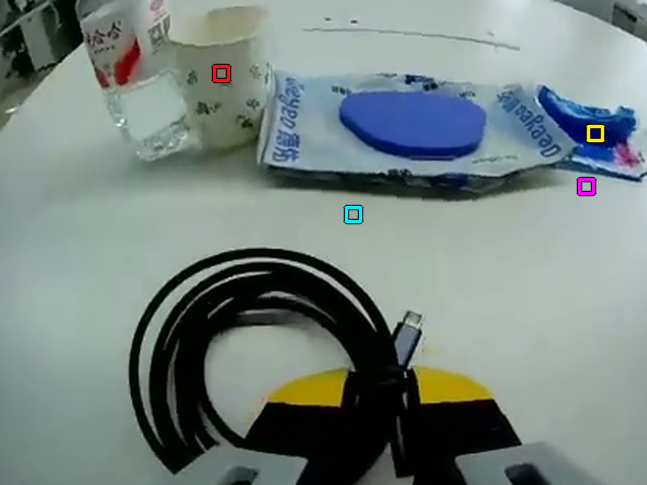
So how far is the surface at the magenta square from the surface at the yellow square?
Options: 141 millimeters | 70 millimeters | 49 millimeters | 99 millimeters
70 millimeters
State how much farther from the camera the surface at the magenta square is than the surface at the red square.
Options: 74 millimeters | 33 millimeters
33 millimeters
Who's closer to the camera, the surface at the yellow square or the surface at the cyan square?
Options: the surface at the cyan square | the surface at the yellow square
the surface at the cyan square
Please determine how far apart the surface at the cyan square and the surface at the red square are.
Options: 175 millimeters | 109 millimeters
109 millimeters
